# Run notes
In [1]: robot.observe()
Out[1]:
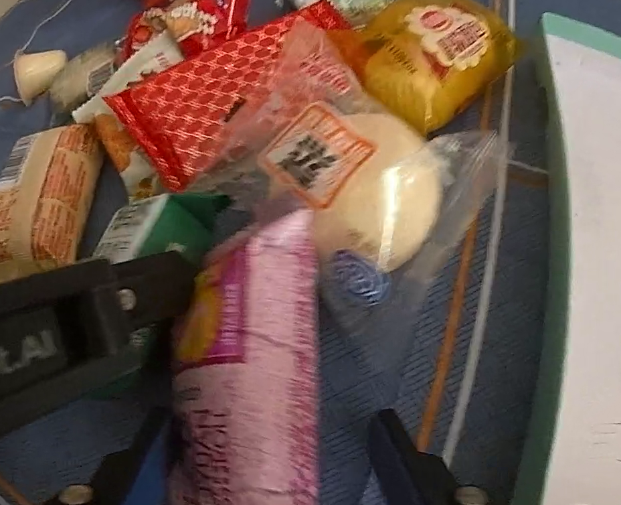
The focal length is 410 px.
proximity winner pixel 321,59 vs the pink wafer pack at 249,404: pink wafer pack at 249,404
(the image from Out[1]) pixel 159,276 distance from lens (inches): 4.0
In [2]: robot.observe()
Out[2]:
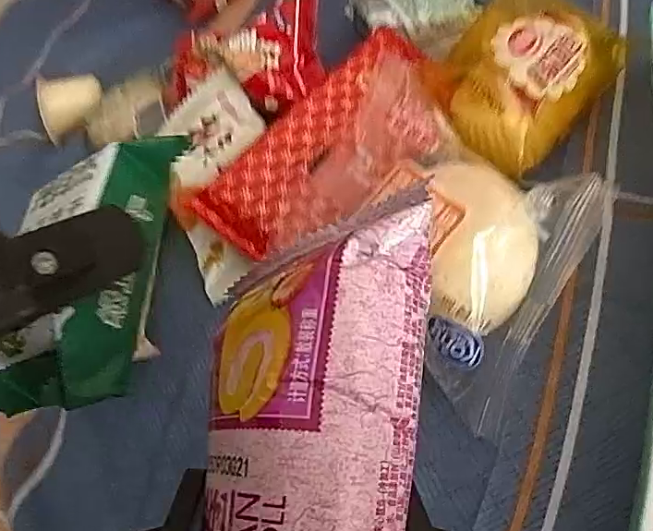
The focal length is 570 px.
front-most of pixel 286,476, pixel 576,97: pixel 286,476
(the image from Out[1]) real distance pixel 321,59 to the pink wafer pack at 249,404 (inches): 4.4
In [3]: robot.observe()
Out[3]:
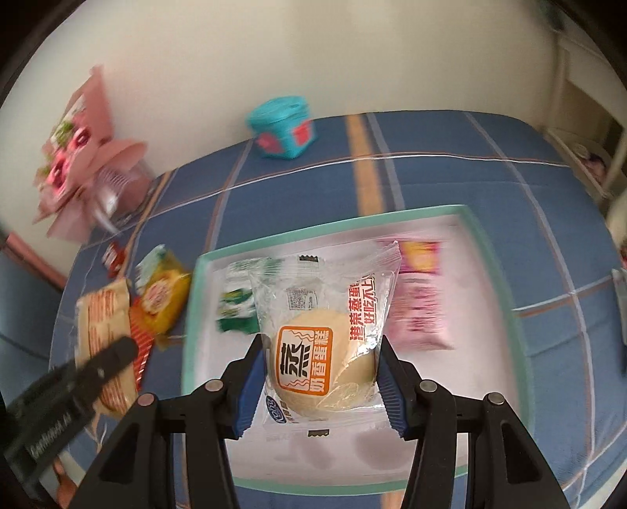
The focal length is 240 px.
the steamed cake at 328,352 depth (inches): 3.9
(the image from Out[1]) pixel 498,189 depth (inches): 6.0
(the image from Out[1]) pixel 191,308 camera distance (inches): 4.2
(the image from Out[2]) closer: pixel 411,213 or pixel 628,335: pixel 411,213
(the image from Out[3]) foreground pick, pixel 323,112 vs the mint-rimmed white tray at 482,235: mint-rimmed white tray at 482,235
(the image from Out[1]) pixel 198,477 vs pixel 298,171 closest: pixel 198,477
